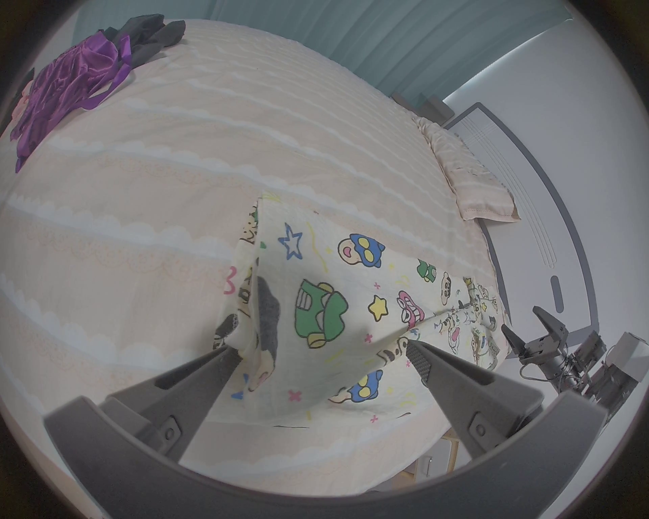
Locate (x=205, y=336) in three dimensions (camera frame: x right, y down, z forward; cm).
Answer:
(-7.3, 4.7, 9.0)

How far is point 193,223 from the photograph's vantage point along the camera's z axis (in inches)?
4.17

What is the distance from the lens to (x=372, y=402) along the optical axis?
12.4 cm

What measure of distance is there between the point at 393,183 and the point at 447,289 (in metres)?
0.200

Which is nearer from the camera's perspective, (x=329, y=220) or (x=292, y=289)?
(x=292, y=289)

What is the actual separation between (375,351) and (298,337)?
0.067 metres

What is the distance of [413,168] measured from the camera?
380 millimetres

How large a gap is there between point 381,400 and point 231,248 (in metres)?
0.181

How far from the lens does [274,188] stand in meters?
0.151

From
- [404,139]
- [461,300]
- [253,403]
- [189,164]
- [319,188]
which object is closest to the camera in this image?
[253,403]

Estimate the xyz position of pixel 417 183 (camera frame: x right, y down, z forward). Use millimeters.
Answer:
(217, -173, 353)

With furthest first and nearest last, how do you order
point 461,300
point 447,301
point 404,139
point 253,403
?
point 404,139, point 461,300, point 447,301, point 253,403

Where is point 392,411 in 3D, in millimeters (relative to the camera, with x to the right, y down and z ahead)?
(68, 149, 131)

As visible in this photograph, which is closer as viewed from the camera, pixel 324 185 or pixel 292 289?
pixel 292 289

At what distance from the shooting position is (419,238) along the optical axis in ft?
0.860

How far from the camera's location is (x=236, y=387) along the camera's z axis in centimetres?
8.7

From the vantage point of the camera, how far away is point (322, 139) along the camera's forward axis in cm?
21.9

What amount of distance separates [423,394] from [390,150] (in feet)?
1.456

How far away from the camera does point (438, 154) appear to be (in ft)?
1.994

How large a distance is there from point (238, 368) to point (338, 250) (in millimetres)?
121

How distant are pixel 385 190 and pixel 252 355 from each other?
26.8cm

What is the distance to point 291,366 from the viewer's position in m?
0.099

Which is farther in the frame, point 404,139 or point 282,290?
point 404,139
